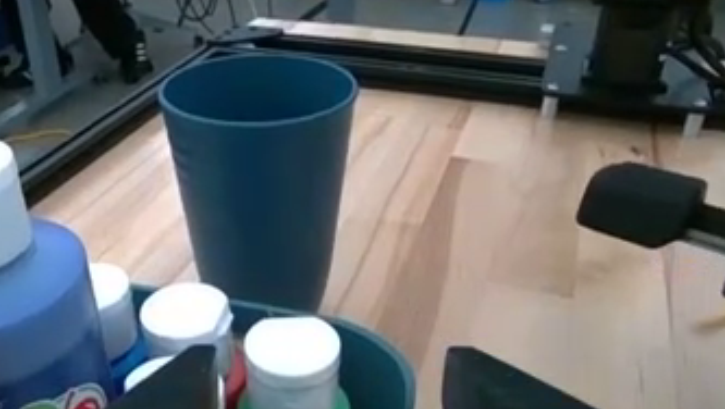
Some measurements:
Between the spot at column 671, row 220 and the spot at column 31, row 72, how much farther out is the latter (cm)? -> about 263.6 cm
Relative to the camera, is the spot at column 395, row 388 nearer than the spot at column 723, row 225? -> yes
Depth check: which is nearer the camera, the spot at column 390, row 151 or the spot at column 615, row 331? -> the spot at column 615, row 331
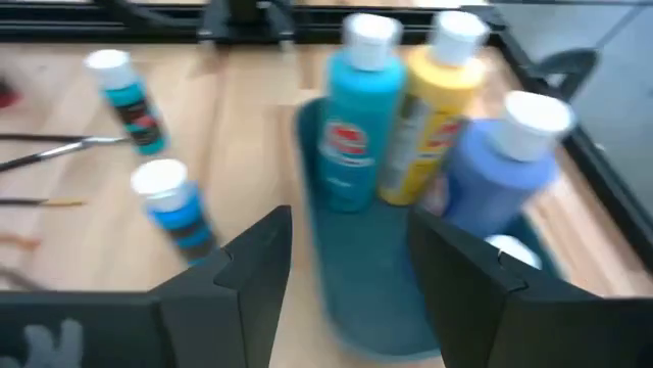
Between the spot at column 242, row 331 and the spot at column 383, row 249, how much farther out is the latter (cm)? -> about 21.9 cm
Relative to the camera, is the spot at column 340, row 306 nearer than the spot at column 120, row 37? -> yes
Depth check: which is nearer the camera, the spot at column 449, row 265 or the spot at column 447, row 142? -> the spot at column 449, row 265
